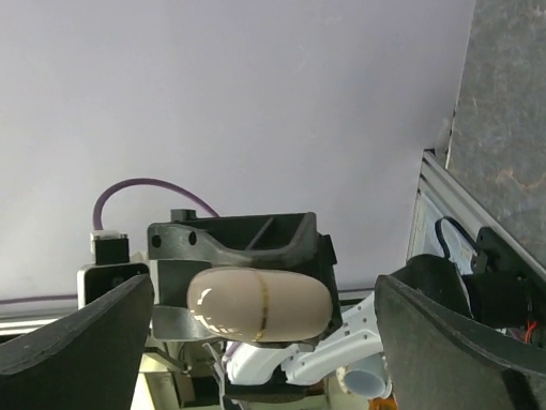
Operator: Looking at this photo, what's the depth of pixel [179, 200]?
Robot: 72.0 centimetres.
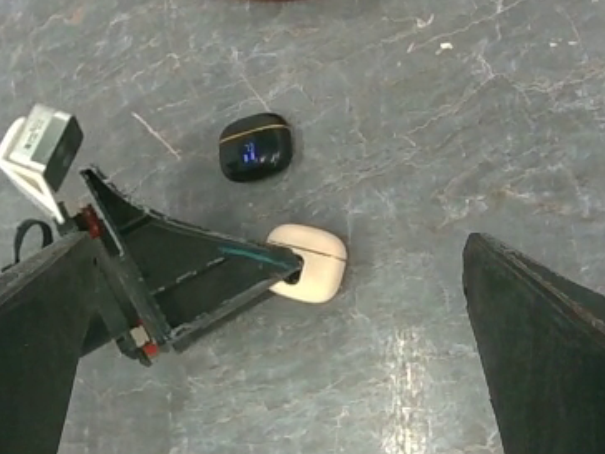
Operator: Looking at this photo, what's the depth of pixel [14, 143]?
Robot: 35.4 centimetres.
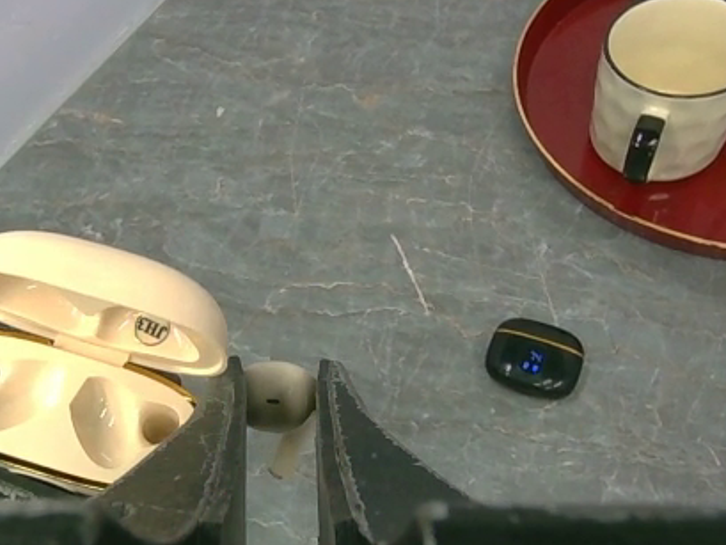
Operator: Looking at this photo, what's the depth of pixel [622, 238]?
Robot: 47.1 centimetres.
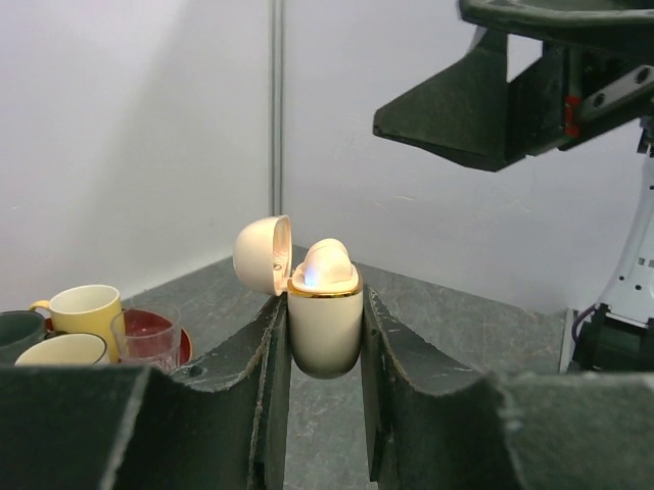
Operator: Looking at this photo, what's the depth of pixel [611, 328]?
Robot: 45.4 centimetres.
